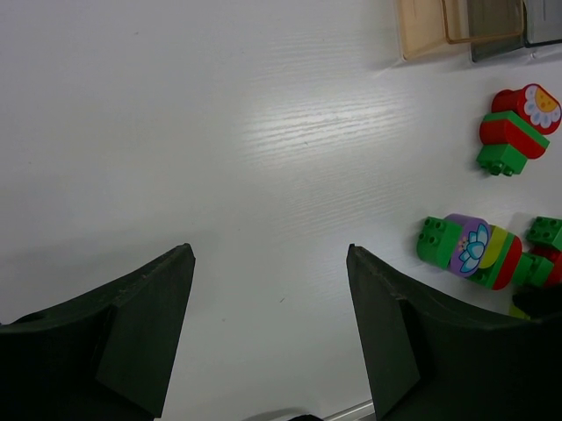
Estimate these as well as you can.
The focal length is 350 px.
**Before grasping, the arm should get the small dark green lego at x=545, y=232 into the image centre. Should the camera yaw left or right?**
Right

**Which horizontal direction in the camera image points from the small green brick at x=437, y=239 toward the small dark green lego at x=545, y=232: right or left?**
Right

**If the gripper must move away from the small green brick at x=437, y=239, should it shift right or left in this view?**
Left

